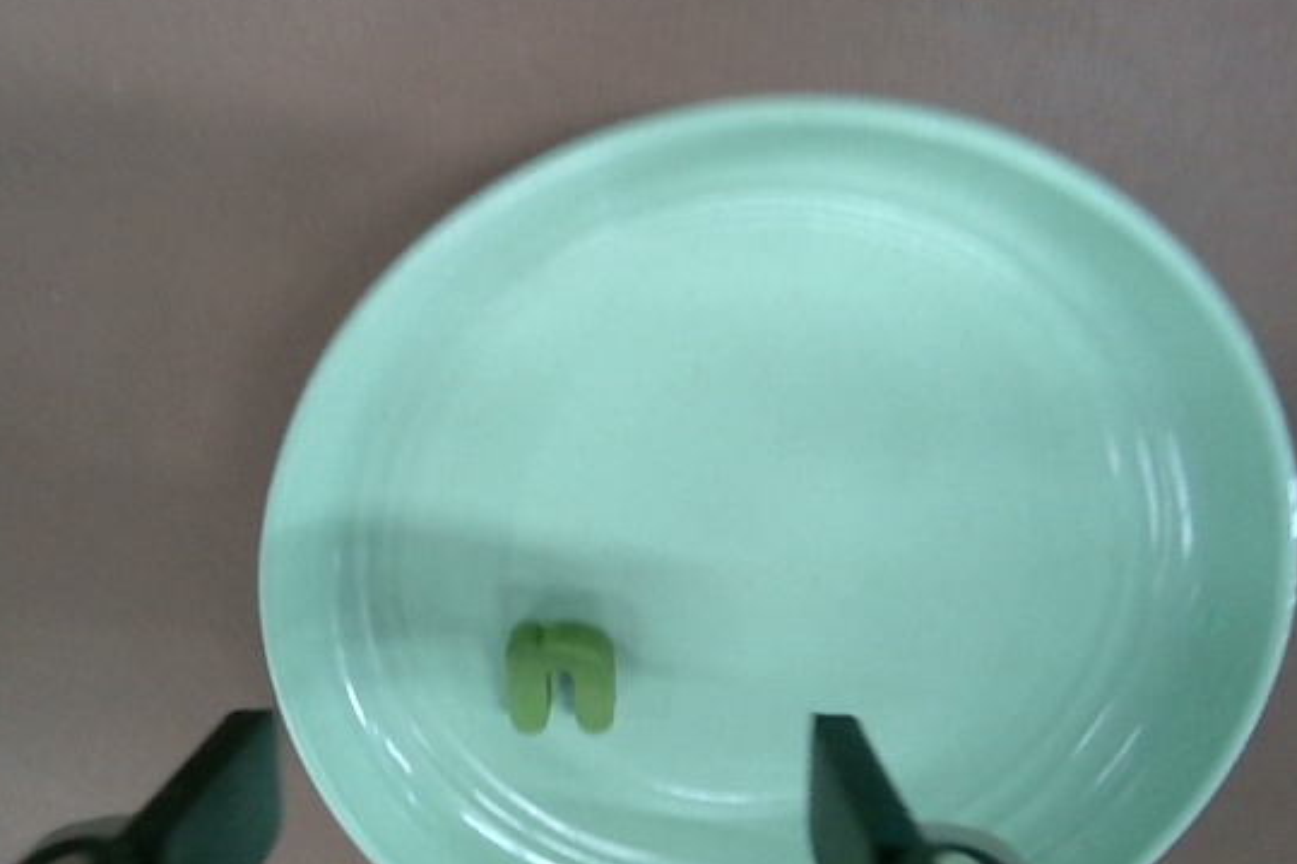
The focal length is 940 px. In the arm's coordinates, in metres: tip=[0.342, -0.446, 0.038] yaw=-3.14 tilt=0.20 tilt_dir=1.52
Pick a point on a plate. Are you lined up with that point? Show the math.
Plate: pixel (564, 675)
Going straight down, the gripper lands at: (555, 657)
Error right in the picture ≈ 0.002 m
Error up in the picture ≈ -0.009 m
Picture right, in the arm's axes = (cos(yaw), sin(yaw)) = (cos(-3.14), sin(-3.14)) = (-1.000, -0.002)
Picture up, in the arm's axes = (-sin(yaw), cos(yaw)) = (0.002, -1.000)
Move = error right × picture right + error up × picture up = 0.002 × (-1.000, -0.002) + (-0.009) × (0.002, -1.000) = (-0.002, 0.009) m
New position = tip + move = (0.342, -0.446) + (-0.002, 0.009) = (0.340, -0.437) m
Distance to move = √((-0.002)² + 0.009²) = 0.009 m
Lined up (within 0.02 m)? 0.009 < 0.02, so yes
